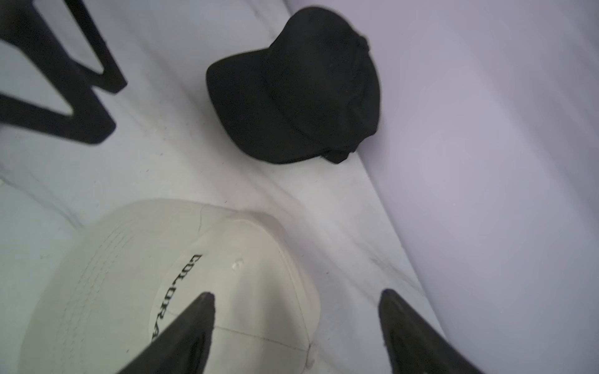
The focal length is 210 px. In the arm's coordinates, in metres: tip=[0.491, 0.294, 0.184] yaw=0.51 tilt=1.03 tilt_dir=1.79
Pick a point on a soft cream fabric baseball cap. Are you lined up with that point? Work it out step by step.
Soft cream fabric baseball cap: at (165, 251)
Going straight down, the gripper lands at: (260, 303)
Gap right in the image ≈ -0.073 m
Gap up in the image ≈ 0.044 m
Image right, in the arm's axes = (cos(yaw), sin(yaw)) = (cos(0.51), sin(0.51)) = (0.873, 0.488)
Image up, in the arm's axes = (-sin(yaw), cos(yaw)) = (-0.488, 0.873)
Move = gap right · image right + gap up · image up = -0.073 · (0.873, 0.488) + 0.044 · (-0.488, 0.873) = (-0.085, 0.003) m
Target = tip + move = (0.491, 0.294) + (-0.085, 0.003) = (0.406, 0.297) m
Distance to move = √((-0.085)² + 0.003²) = 0.085 m
Lined up (within 0.02 m)? 0.085 ≥ 0.02, so no
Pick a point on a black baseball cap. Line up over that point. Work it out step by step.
Black baseball cap: at (296, 94)
Going straight down, the gripper lands at: (260, 303)
Gap right in the image ≈ 0.032 m
Gap up in the image ≈ 0.221 m
Image right, in the arm's axes = (cos(yaw), sin(yaw)) = (cos(0.51), sin(0.51)) = (0.873, 0.488)
Image up, in the arm's axes = (-sin(yaw), cos(yaw)) = (-0.488, 0.873)
Move = gap right · image right + gap up · image up = 0.032 · (0.873, 0.488) + 0.221 · (-0.488, 0.873) = (-0.080, 0.209) m
Target = tip + move = (0.491, 0.294) + (-0.080, 0.209) = (0.411, 0.503) m
Distance to move = √((-0.080)² + 0.209²) = 0.224 m
Already lined up (within 0.02 m)? 0.224 ≥ 0.02, so no
